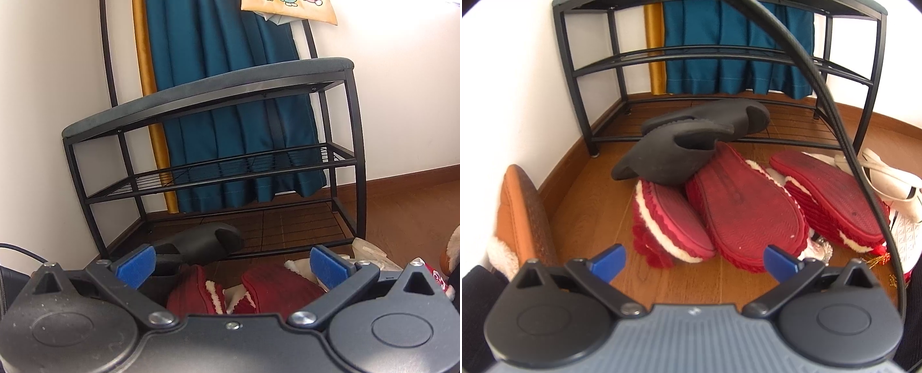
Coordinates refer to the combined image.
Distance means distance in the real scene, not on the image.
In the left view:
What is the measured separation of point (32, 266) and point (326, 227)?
0.863m

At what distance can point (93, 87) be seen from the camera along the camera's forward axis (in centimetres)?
76.1

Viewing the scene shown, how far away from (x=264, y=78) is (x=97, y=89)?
2.213 ft

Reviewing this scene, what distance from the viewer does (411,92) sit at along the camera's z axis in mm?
767

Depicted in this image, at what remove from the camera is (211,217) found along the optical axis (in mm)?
928

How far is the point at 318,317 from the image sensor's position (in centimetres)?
5.5

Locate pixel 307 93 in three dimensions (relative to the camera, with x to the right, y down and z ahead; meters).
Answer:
(0.265, -0.324, 0.769)

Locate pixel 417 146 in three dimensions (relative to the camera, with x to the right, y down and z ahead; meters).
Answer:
(0.823, -0.182, 0.826)

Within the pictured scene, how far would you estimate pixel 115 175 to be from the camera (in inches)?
34.13

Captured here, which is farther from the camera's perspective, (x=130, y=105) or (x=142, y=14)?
(x=142, y=14)

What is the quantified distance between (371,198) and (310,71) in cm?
66.7

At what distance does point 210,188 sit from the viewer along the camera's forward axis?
0.899 m

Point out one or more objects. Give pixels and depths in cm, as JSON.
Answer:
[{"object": "shoe rack", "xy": [212, 163], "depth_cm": 87.1}]

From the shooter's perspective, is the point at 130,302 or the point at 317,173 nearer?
the point at 130,302

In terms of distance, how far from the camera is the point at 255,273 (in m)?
0.472

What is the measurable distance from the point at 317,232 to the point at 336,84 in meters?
0.440

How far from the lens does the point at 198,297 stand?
1.247 ft

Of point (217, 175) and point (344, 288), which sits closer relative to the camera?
point (344, 288)
